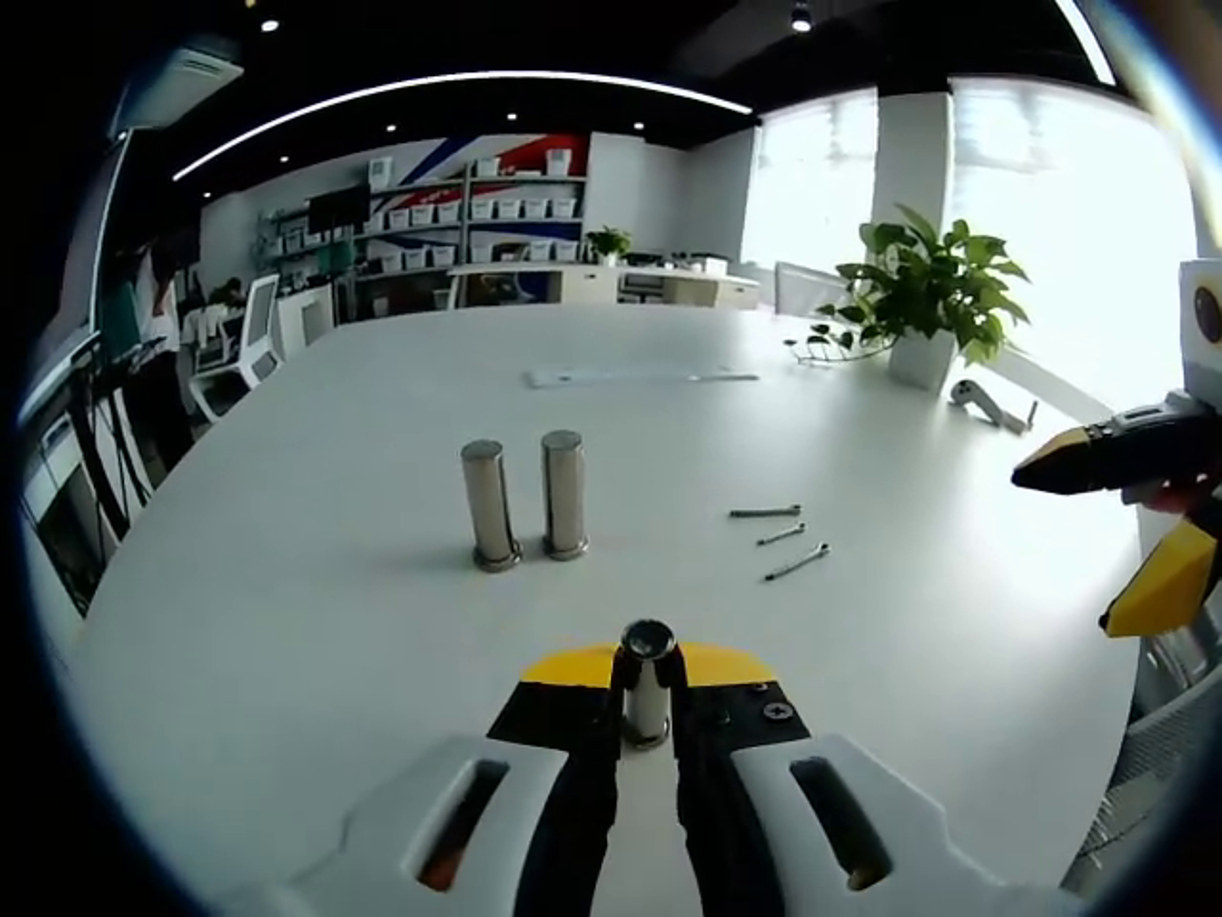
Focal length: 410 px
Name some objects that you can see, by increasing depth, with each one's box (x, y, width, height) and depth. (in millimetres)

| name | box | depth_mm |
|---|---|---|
| green potted plant | [785, 204, 244, 186] | 536 |
| white desk | [447, 262, 311, 47] | 2596 |
| green potted plant | [586, 225, 44, 41] | 2905 |
| white storage bin | [411, 204, 24, 21] | 3757 |
| white storage bin | [496, 199, 25, 21] | 4019 |
| white storage bin | [470, 243, 25, 21] | 4241 |
| white storage bin | [527, 241, 25, 21] | 4310 |

